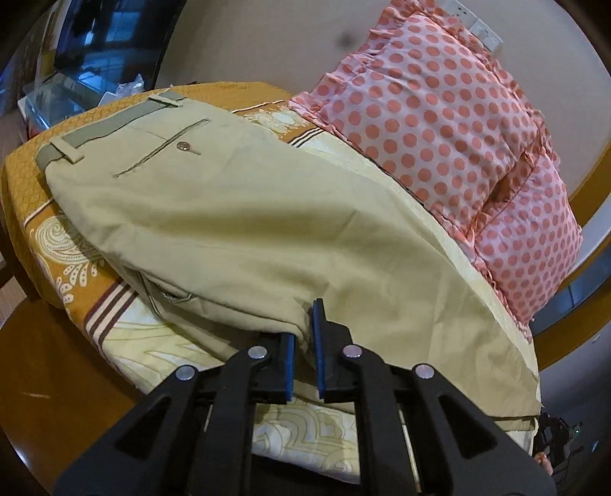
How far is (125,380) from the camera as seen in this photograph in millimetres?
75

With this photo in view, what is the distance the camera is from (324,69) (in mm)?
458

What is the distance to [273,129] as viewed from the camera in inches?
12.08

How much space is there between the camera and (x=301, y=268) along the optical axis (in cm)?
13.9

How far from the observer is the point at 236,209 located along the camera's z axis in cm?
14.2

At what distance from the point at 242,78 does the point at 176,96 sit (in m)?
0.430

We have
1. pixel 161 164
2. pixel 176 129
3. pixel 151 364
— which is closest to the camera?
pixel 151 364

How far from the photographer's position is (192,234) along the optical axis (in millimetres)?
126

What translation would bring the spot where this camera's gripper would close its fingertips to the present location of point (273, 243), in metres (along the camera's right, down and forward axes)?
(-0.020, -0.038, 0.020)

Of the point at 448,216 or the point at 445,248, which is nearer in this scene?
the point at 445,248

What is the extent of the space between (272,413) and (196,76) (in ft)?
2.795

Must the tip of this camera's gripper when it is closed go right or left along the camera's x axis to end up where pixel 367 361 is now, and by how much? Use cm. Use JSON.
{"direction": "right", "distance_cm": 2.1}

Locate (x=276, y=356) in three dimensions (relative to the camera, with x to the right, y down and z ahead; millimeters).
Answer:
(-10, 39, 79)

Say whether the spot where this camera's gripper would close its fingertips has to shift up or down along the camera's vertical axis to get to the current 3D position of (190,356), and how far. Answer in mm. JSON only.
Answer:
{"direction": "down", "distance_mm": 19}

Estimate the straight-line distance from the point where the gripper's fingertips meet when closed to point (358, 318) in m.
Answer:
0.050

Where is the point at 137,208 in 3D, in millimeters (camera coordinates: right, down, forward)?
(-99, -24, 111)

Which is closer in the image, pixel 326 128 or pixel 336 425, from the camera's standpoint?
pixel 336 425

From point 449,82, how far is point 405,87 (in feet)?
0.350

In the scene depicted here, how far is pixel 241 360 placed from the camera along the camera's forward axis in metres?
0.072

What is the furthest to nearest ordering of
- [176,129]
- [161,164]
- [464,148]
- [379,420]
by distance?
[464,148] → [176,129] → [161,164] → [379,420]

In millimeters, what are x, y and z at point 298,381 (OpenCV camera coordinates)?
(-3, 72, 113)

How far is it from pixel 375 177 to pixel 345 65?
296 mm

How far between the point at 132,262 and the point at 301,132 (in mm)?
331

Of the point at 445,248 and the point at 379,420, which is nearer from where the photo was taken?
the point at 379,420

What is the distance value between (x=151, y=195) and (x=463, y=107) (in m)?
0.546

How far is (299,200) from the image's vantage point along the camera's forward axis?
165mm

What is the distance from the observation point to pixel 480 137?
35.6 cm
